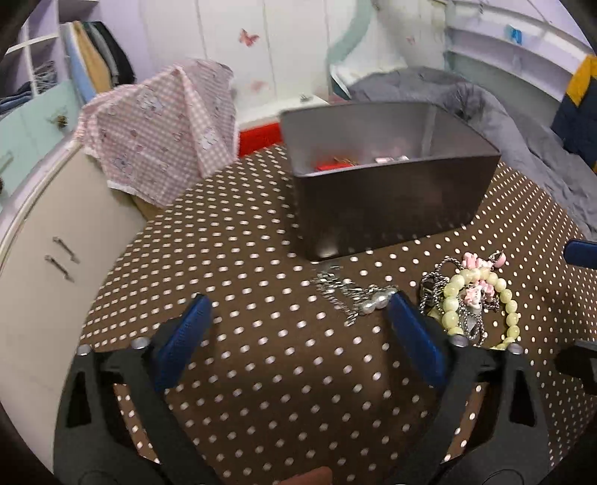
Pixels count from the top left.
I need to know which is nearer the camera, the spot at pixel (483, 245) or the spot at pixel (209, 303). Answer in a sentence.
Between the spot at pixel (483, 245) and the spot at pixel (209, 303), the one more in the foreground is the spot at pixel (209, 303).
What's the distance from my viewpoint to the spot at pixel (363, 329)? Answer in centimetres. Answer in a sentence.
The camera sees the spot at pixel (363, 329) at a depth of 11.5 cm.
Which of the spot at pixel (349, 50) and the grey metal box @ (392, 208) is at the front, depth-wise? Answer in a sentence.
For the spot at pixel (349, 50) versus the grey metal box @ (392, 208), closer to the camera is the grey metal box @ (392, 208).
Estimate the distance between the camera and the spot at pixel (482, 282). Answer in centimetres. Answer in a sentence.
From the viewpoint of this photo, the spot at pixel (482, 282) is 10.6 cm away.
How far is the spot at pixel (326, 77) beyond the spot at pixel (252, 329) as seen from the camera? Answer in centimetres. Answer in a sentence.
In this image, the spot at pixel (326, 77) is behind the spot at pixel (252, 329) by roughly 121.6 cm.
